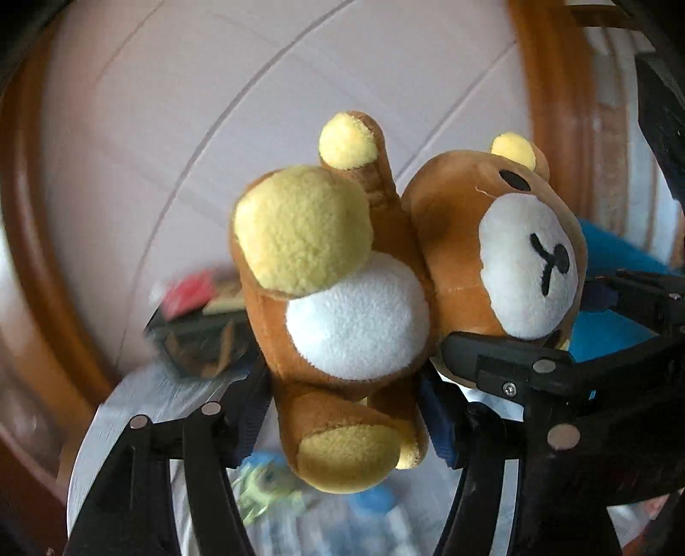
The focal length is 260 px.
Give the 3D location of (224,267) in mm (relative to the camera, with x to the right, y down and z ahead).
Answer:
(-272, -48, 570)

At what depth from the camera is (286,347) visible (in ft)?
0.29

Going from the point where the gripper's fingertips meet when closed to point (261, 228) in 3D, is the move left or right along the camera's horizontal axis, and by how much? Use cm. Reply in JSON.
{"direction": "left", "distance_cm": 2.0}

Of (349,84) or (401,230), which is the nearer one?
(401,230)

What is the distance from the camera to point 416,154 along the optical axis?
0.59 m

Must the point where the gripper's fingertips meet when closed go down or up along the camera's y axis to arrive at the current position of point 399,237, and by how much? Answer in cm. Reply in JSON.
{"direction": "up", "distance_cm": 5.4}

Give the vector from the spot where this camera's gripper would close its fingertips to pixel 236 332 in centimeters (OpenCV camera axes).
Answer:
(-20.6, 5.1, 35.0)

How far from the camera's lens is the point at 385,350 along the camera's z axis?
0.09 meters

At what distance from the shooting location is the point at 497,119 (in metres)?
0.60

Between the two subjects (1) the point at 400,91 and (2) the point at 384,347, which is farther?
(1) the point at 400,91

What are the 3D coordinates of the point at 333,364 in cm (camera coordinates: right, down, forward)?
(-0.3, 2.6, 8.7)

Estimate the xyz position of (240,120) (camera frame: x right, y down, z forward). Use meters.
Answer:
(-0.215, -0.352, 0.447)

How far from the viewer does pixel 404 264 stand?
0.09 meters

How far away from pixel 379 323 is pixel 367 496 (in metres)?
0.35

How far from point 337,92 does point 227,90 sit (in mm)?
243

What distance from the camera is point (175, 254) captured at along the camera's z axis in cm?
51.7

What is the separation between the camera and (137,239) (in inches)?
18.47

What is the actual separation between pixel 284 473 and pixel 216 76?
75.6 cm

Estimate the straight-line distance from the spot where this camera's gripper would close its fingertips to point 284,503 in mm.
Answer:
329

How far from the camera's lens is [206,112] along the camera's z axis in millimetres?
413

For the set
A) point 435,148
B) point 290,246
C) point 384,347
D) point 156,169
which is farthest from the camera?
point 435,148

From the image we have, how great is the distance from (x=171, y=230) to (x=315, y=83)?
0.46 metres

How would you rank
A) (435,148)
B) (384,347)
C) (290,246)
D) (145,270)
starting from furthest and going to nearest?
(435,148), (145,270), (384,347), (290,246)

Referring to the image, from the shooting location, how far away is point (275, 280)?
0.07 meters

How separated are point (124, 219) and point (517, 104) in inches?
46.78

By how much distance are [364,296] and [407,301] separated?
0.053ft

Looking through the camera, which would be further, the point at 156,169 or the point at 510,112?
the point at 510,112
